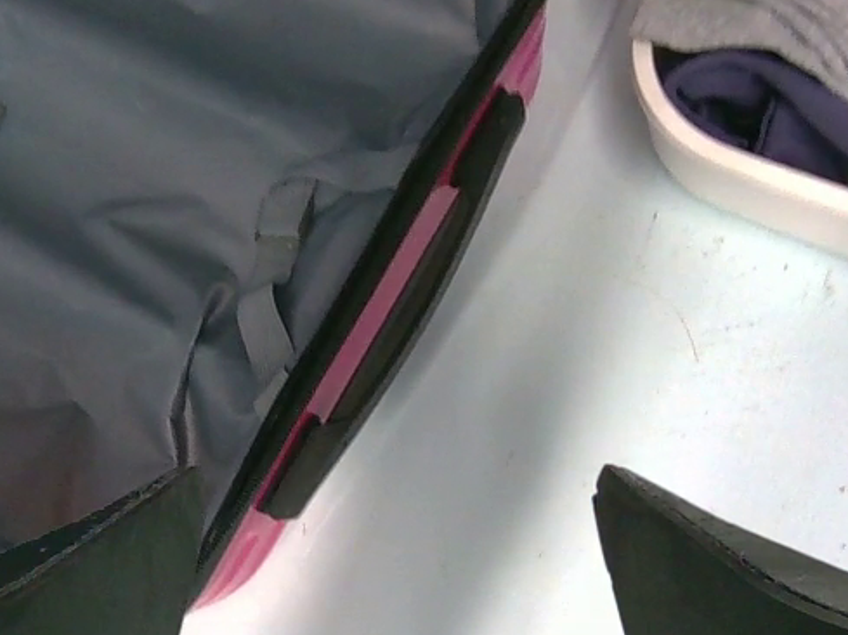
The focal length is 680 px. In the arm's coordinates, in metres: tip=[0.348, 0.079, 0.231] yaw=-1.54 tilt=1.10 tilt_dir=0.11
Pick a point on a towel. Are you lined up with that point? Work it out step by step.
Towel: pixel (748, 98)
Spot straight below the gripper: (460, 521)
Gap right in the picture ≈ 0.131 m
Gap up in the picture ≈ 0.173 m
Picture right, in the arm's axes = (cos(yaw), sin(yaw)) = (cos(-1.54), sin(-1.54)) = (0.031, -1.000)
Picture up, in the arm's axes = (-sin(yaw), cos(yaw)) = (1.000, 0.031)
Move = gap right × picture right + gap up × picture up = 0.131 × (0.031, -1.000) + 0.173 × (1.000, 0.031) = (0.177, -0.126) m
Goal = tip + move = (0.348, 0.079) + (0.177, -0.126) = (0.525, -0.047) m
Distance to move = √(0.177² + (-0.126)²) = 0.217 m
Lined up (within 0.02 m)? 0.217 ≥ 0.02, so no
